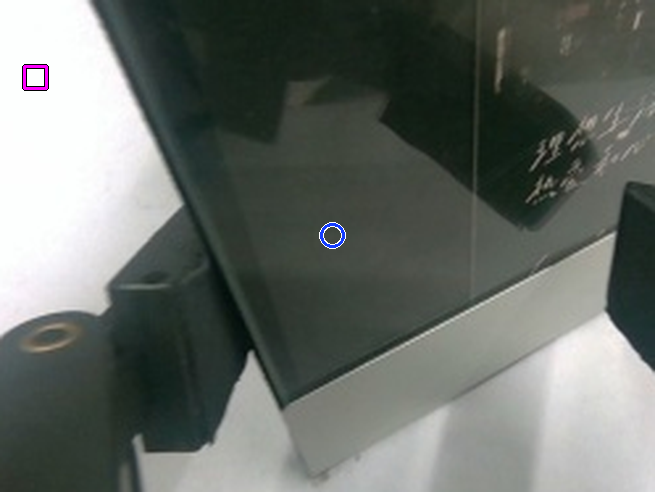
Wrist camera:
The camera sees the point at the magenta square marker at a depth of 17.6 centimeters.
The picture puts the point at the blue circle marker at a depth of 7.0 centimeters.
